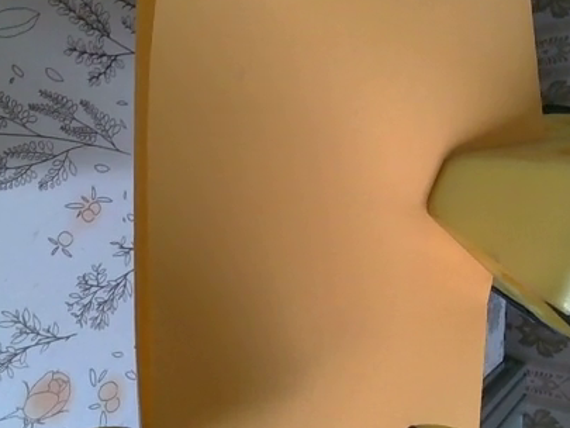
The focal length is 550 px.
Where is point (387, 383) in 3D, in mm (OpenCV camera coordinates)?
(26, 42, 135)

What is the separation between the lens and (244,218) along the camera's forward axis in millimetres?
109

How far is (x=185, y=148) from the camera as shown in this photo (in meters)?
0.10

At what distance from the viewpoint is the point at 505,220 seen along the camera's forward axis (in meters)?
0.12

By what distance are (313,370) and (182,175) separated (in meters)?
0.05

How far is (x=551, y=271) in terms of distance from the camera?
12.1 cm

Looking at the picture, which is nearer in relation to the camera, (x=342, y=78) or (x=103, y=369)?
(x=342, y=78)

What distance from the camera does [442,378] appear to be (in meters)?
0.14

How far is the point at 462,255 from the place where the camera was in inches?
5.49

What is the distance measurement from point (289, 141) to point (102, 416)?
157 millimetres

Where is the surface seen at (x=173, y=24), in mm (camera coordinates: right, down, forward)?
(-19, -32, 93)

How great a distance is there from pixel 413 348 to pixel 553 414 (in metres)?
0.70

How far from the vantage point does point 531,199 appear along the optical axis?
121 mm

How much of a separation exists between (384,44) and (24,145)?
0.428 ft

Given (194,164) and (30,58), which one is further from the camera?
(30,58)

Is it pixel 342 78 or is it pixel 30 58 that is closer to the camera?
pixel 342 78

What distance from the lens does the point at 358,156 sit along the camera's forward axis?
116mm

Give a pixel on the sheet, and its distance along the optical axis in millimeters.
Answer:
[311,193], 113 millimeters
